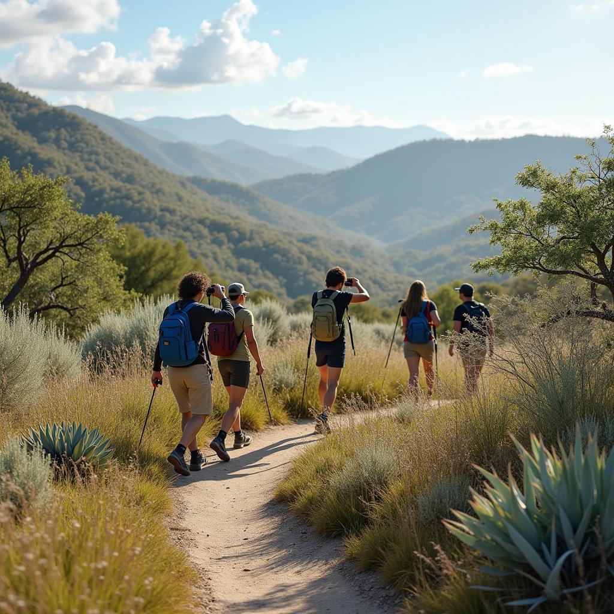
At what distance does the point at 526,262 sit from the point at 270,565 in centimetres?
406

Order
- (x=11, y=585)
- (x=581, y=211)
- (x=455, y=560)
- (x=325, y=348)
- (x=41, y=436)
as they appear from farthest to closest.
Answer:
(x=325, y=348)
(x=581, y=211)
(x=41, y=436)
(x=455, y=560)
(x=11, y=585)

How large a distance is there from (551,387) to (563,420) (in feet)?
1.02

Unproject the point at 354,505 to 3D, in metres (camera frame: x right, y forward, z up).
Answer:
(0.40, 4.95, -1.66)

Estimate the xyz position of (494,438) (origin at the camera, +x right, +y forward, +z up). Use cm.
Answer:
(159, 502, -112)

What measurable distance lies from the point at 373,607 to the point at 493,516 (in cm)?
112

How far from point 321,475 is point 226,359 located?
2123 millimetres

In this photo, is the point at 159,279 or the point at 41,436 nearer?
the point at 41,436

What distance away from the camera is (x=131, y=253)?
37938 millimetres

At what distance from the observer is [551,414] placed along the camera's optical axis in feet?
16.1

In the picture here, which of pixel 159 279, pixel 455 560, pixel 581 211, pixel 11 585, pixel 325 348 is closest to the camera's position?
pixel 11 585

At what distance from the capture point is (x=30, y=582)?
2830mm

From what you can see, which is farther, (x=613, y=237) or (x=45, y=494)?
(x=613, y=237)

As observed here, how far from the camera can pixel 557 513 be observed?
3119 millimetres

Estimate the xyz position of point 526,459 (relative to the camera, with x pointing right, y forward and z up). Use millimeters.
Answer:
(1219, 3287, -849)

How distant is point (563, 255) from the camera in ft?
19.7

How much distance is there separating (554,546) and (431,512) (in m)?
1.31

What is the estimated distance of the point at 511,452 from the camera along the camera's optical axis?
15.7 ft

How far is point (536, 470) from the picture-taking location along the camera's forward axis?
339 cm

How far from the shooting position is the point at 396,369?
38.5 feet

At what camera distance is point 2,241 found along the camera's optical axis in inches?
700

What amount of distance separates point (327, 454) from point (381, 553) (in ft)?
6.04

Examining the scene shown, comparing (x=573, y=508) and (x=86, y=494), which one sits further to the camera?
(x=86, y=494)
